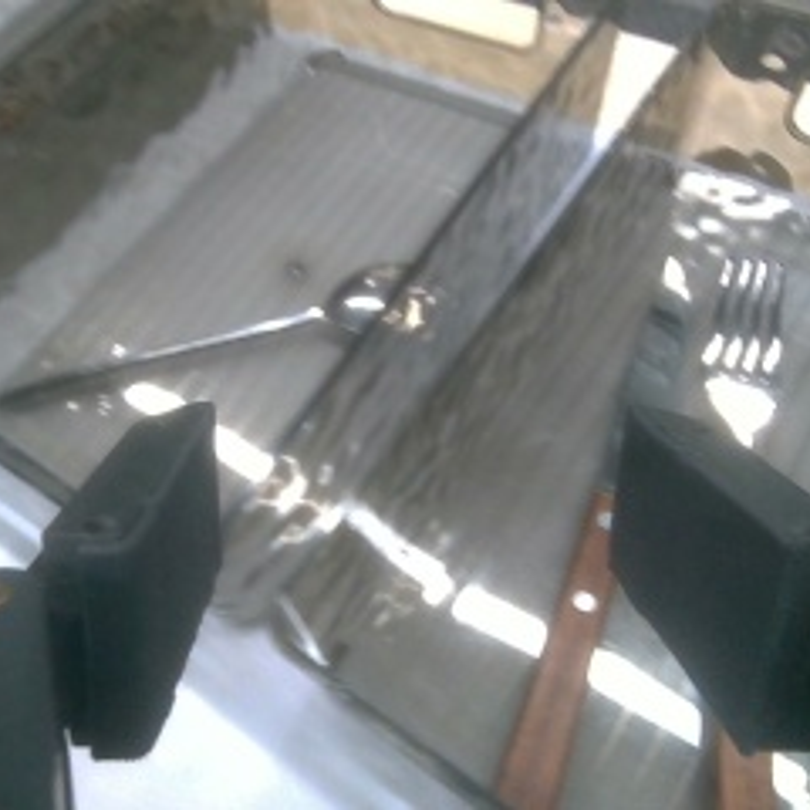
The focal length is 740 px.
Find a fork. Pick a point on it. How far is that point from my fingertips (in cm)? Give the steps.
Where the fingertips would meet: pixel (408, 448), depth ≈ 11.2 cm
Fork: pixel (740, 359), depth ≈ 26.5 cm
Ahead = object depth - fingertip depth = 26.5 - 11.2 = 15.3 cm
Right of the fingertips ≈ 13.3 cm
Down from the fingertips ≈ -2.3 cm
Straight-line distance = sqrt(ahead^2 + right^2 + down^2) = sqrt(15.3^2 + 13.3^2 + (-2.3)^2) = 20.4 cm
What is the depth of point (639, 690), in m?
0.21
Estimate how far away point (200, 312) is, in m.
0.30
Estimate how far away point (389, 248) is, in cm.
30.7
